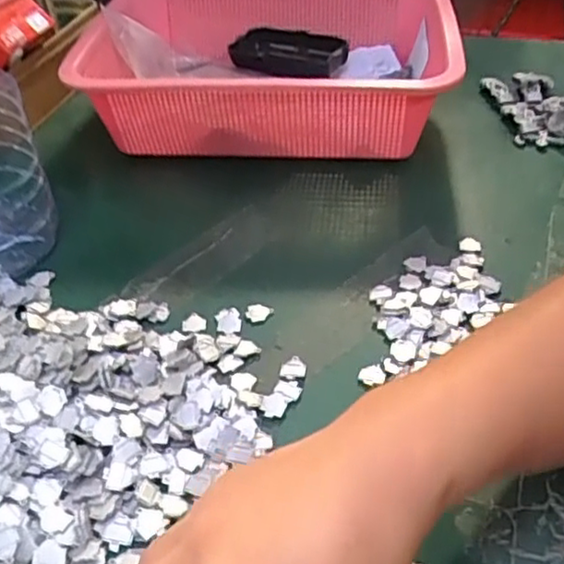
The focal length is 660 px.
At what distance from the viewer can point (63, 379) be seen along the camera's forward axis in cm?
34.4

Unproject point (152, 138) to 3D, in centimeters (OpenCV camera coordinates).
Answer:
(-10.2, -11.3, 51.9)

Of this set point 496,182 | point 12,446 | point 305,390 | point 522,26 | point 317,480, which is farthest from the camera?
point 522,26

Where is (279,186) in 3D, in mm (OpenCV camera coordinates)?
(-2, -75, 512)

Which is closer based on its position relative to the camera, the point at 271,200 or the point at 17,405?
the point at 17,405

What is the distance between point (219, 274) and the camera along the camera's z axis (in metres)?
0.434

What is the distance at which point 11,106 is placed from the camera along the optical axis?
0.432m

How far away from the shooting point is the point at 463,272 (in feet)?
1.380

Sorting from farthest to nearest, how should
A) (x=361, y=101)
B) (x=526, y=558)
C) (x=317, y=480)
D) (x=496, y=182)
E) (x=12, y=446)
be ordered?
(x=496, y=182), (x=361, y=101), (x=12, y=446), (x=526, y=558), (x=317, y=480)

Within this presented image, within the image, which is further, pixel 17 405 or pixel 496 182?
pixel 496 182

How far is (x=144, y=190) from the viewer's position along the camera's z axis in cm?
51.5

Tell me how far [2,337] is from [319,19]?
442 millimetres

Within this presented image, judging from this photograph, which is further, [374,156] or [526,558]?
[374,156]

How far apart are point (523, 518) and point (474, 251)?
191 mm

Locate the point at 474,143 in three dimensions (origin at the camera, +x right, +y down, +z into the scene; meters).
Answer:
(0.158, -0.114, 0.543)

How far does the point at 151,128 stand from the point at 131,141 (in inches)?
1.01

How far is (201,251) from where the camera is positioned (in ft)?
1.486

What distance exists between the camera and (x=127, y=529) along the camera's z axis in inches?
11.86

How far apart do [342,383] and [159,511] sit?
0.119 meters

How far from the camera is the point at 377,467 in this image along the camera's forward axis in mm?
227

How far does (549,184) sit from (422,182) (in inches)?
3.95

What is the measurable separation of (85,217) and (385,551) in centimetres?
35.6

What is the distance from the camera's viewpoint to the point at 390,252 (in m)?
0.447
